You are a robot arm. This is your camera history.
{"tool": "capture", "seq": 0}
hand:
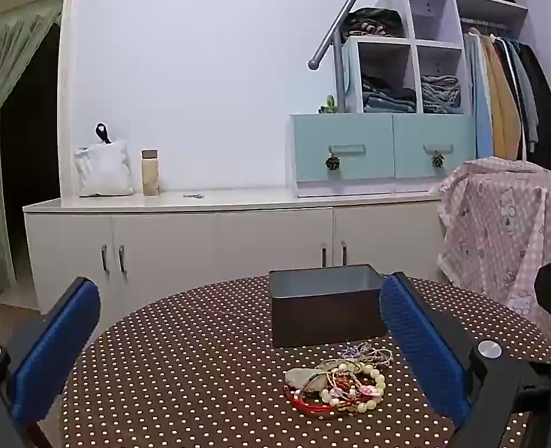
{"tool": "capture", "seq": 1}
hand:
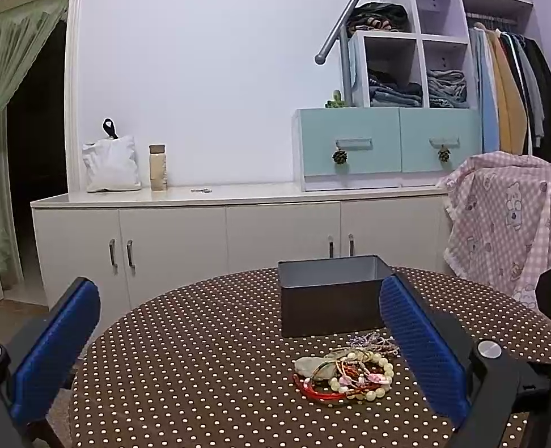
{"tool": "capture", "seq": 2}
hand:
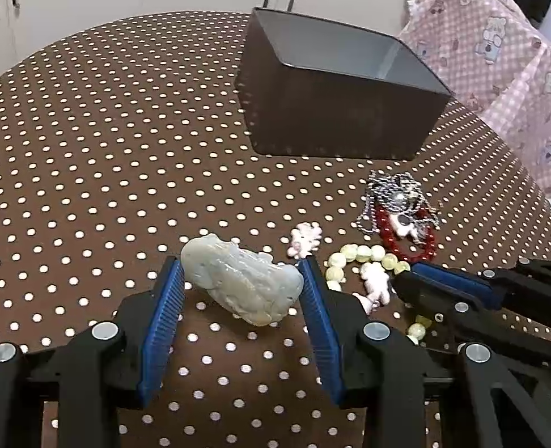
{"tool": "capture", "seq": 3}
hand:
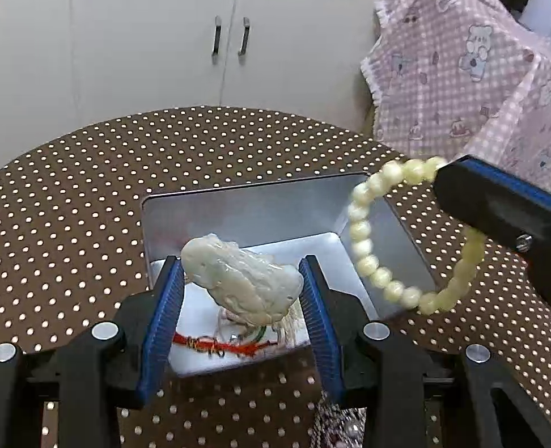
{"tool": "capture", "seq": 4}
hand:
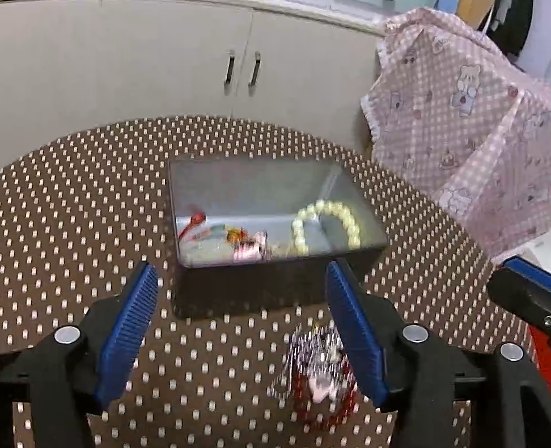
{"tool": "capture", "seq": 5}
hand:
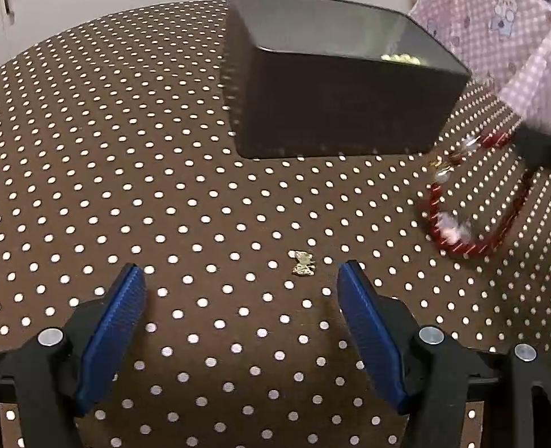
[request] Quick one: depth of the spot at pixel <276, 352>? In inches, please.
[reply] 5.2 in
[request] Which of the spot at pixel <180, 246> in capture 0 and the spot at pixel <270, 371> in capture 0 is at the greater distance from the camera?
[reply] the spot at pixel <180, 246> in capture 0
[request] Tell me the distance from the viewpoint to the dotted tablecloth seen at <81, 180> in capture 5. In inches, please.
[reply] 6.2 in
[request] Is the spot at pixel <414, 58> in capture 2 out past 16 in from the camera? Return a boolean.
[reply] false
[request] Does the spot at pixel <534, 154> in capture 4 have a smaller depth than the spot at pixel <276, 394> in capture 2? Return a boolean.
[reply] false
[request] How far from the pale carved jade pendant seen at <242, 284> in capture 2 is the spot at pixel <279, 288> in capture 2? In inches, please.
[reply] 0.5 in
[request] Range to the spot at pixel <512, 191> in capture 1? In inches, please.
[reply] 33.4 in
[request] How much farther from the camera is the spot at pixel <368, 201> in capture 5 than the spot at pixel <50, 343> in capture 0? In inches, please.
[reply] 4.7 in
